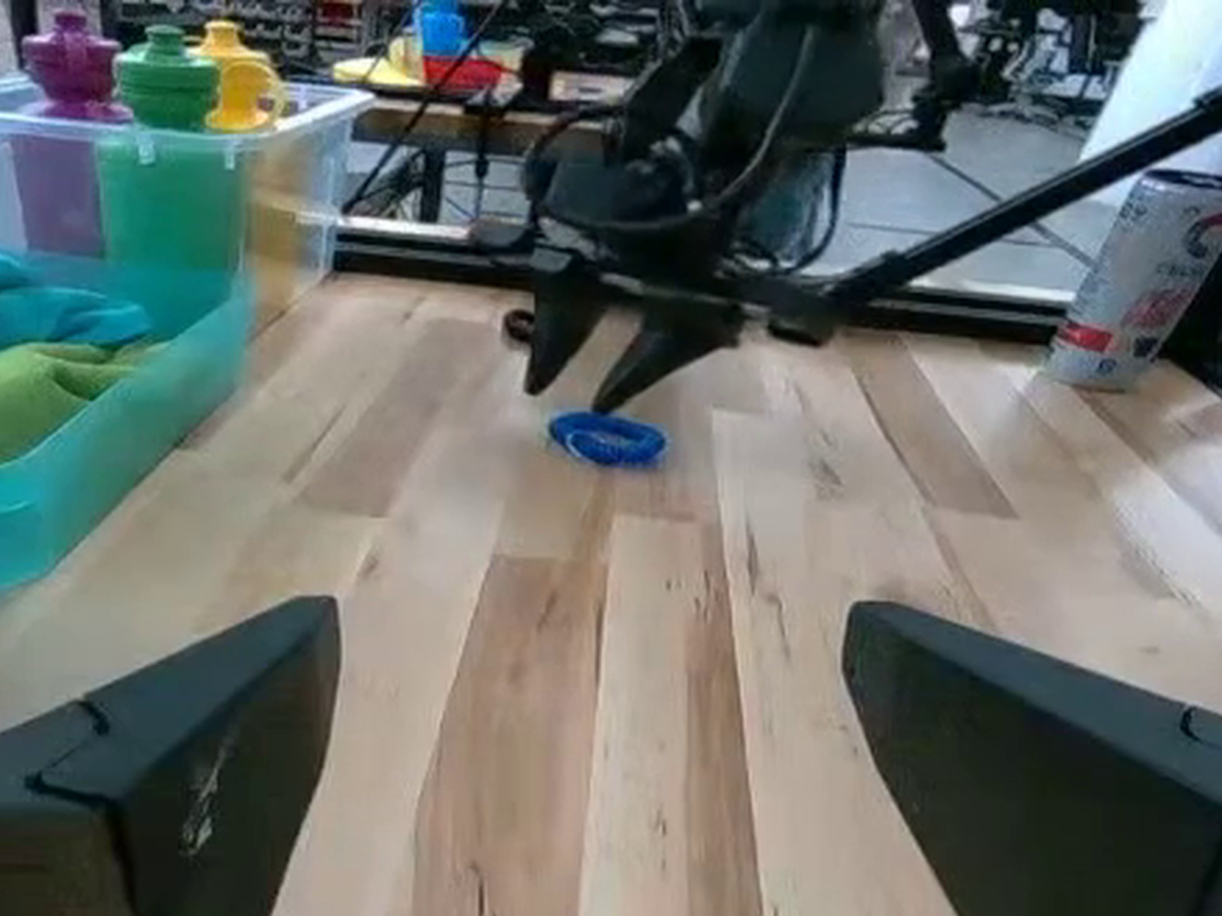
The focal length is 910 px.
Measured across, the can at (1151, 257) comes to 0.08 m.
